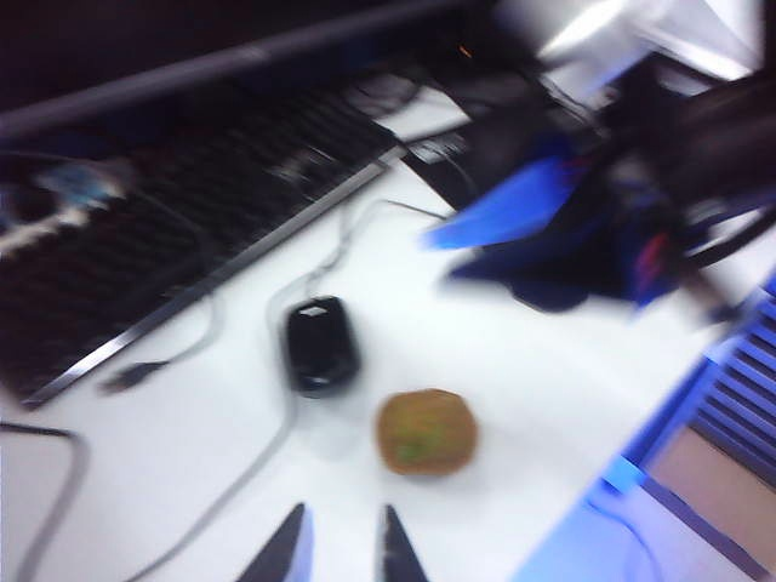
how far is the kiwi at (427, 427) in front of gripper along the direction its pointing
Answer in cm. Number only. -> 19.5
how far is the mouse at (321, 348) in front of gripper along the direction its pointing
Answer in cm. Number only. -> 26.0
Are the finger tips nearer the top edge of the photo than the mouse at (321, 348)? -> nope
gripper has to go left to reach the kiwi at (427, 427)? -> nope
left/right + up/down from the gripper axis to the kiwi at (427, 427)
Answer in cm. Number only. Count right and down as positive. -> [2.5, 16.1]
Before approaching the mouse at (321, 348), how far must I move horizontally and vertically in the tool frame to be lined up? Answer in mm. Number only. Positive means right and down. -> [-48, 147]
